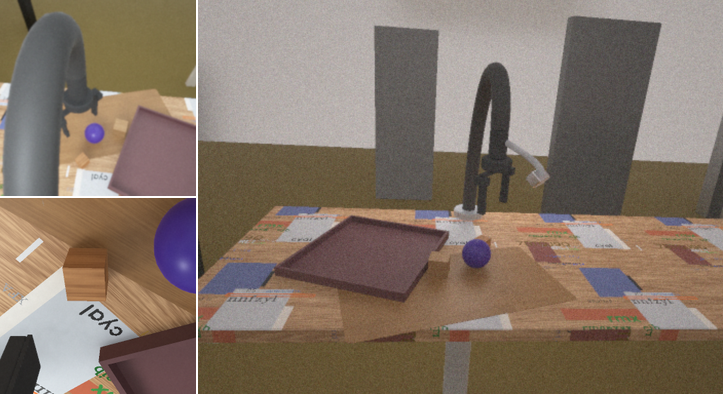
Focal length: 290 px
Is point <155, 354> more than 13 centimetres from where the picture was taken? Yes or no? Yes.
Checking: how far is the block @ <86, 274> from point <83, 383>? 18.1 centimetres.
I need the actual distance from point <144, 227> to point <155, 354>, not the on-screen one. 14.6 centimetres.
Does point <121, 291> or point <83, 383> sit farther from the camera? Point <83, 383>.
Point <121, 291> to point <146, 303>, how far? 2.7 centimetres.
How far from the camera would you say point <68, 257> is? 23.4 centimetres.
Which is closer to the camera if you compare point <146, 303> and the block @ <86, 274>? The block @ <86, 274>.
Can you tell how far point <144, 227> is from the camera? 22.9 centimetres.
